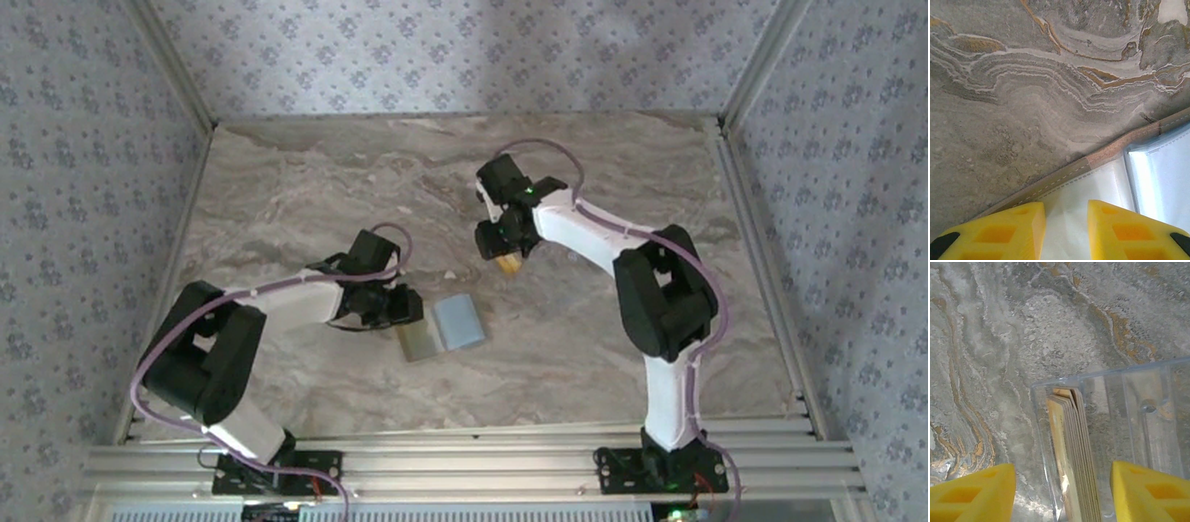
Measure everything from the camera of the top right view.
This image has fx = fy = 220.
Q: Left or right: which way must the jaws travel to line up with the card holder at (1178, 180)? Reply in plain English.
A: Relative to the end effector, the card holder at (1178, 180) falls on the right.
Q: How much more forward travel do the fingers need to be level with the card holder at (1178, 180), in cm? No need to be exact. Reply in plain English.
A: The forward offset of the card holder at (1178, 180) from the gripper's fingertips along the gripper's pointing direction is 2 cm.
